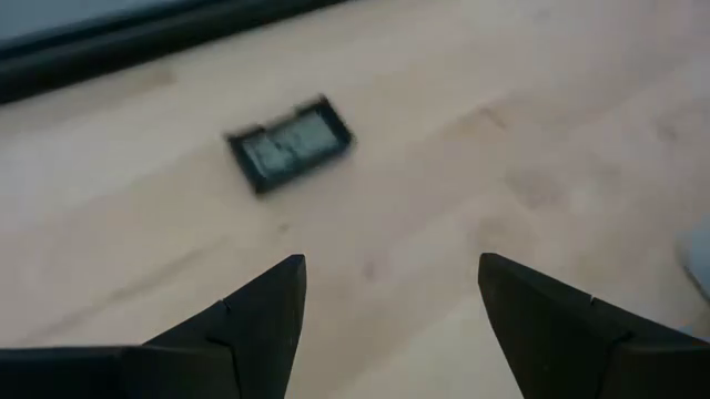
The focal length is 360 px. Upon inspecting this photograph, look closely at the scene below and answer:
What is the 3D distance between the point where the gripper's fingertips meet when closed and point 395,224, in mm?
93

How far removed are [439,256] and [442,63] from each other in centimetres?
13.4

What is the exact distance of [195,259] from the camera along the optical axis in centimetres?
17.6

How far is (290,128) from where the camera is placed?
0.636 feet

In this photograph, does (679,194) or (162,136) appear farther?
(679,194)

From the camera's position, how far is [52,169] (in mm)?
176

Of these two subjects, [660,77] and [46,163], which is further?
[660,77]

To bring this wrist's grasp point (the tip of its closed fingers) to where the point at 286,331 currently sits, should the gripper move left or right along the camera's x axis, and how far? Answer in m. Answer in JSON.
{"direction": "left", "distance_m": 0.027}

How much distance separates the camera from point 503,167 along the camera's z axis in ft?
0.749

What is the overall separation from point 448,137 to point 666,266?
0.163m

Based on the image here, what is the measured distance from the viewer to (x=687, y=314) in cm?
22.1

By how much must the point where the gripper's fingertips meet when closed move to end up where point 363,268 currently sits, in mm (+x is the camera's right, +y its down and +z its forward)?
(-7, 16, 81)

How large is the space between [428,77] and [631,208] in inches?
6.38

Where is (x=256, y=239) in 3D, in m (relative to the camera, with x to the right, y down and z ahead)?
(-0.052, 0.019, 0.185)

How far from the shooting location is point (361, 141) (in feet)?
0.704

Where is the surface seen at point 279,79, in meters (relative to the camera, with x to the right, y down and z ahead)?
(-0.048, -0.075, 0.217)

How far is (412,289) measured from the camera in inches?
7.58

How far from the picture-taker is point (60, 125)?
0.601 ft

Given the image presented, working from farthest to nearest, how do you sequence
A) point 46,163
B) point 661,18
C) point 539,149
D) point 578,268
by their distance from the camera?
1. point 661,18
2. point 539,149
3. point 578,268
4. point 46,163

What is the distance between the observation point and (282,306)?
0.271 feet

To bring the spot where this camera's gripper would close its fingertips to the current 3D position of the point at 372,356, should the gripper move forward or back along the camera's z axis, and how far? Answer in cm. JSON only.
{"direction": "forward", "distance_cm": 6.9}

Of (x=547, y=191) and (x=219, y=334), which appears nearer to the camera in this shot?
(x=219, y=334)

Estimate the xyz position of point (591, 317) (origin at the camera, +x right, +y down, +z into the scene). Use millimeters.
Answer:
(43, 21, 65)

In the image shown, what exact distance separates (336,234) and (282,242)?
0.029 metres

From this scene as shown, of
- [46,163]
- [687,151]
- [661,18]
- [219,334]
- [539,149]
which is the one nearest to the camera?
[219,334]

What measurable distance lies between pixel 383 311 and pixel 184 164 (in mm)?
130

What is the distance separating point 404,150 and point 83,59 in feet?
0.587
